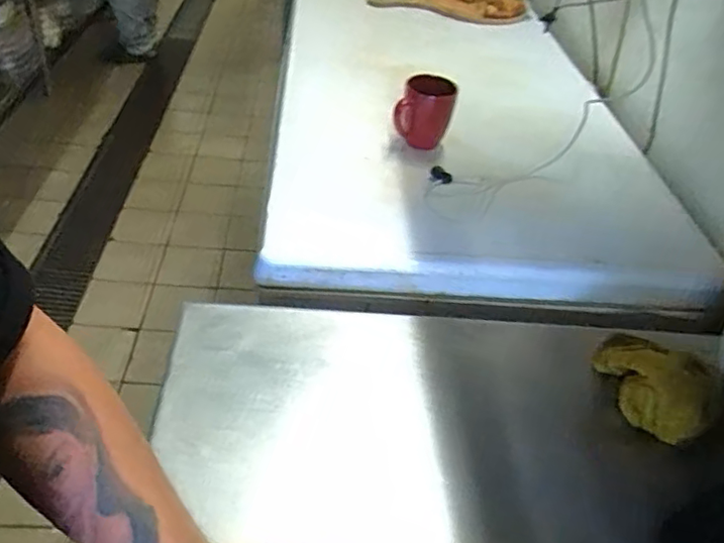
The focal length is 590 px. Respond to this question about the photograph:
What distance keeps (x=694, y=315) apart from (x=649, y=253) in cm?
12.1

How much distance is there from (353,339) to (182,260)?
1494 mm

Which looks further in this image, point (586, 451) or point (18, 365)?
point (586, 451)

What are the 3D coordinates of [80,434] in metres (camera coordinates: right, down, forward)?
(-0.172, 0.099, 0.357)

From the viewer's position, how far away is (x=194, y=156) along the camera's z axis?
2580 millimetres

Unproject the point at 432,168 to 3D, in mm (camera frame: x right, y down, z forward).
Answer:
(108, -159, 911)

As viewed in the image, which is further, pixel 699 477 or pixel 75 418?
pixel 699 477

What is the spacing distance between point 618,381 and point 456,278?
0.726 ft

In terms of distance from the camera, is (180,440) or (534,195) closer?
(180,440)

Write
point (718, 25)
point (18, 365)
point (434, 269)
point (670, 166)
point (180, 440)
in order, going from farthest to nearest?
1. point (670, 166)
2. point (718, 25)
3. point (434, 269)
4. point (180, 440)
5. point (18, 365)

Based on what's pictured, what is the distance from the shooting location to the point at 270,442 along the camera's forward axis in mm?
554

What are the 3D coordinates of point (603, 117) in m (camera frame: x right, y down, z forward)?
(0.424, -0.271, 1.054)

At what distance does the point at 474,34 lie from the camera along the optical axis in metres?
1.397

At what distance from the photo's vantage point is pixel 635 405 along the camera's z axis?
61.1 centimetres

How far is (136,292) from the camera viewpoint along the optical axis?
6.189 ft

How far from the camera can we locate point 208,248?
2.113 metres

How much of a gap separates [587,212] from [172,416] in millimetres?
689

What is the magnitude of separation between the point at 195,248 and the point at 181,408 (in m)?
1.609

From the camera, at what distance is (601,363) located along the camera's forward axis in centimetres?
66.6

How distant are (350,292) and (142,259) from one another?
1.405m

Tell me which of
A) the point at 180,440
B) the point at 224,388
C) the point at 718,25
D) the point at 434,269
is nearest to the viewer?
the point at 180,440

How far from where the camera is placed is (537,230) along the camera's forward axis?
2.978 ft

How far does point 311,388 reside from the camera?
613 mm
